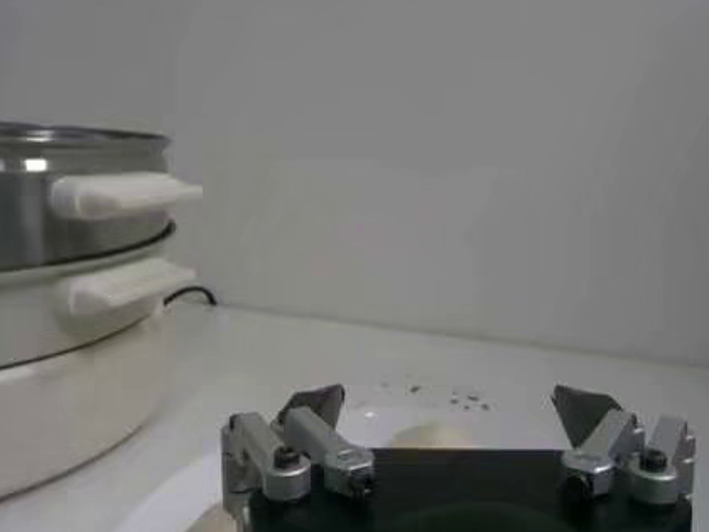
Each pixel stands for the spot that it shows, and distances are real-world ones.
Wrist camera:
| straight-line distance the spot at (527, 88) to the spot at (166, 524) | 49.2 centimetres |
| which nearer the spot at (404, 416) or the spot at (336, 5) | the spot at (404, 416) |
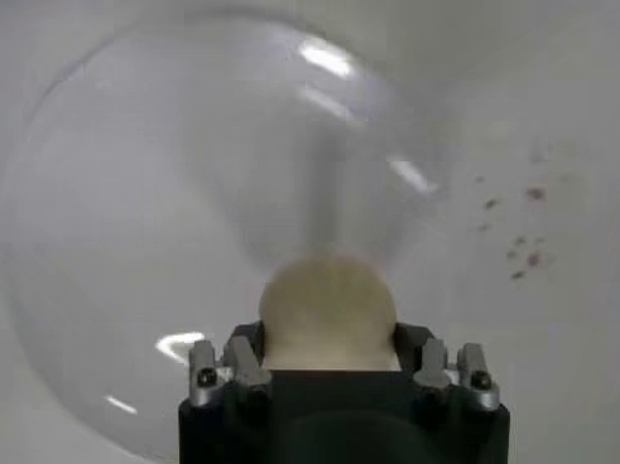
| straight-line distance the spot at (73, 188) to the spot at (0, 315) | 10.7 centimetres |
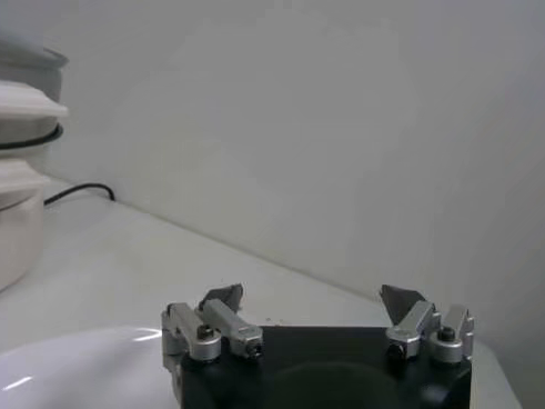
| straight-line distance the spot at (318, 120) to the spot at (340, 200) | 11.6 centimetres |
